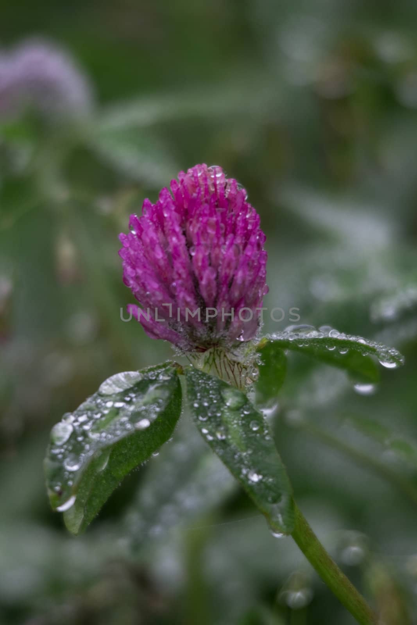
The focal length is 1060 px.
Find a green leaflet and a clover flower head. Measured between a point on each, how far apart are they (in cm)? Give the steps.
Green leaflet: pixel (109, 440), depth ≈ 12.9 cm
Clover flower head: pixel (197, 262), depth ≈ 14.1 cm
Difference across the image ≈ 2.5 cm
Depth difference = 14.1 − 12.9 = 1.2 cm
Straight-line distance = √(difference across the image² + depth difference²) = √(2.5² + 1.2²) = 2.8 cm
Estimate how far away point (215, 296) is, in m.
0.143
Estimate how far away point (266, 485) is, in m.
0.130
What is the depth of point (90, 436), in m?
0.131
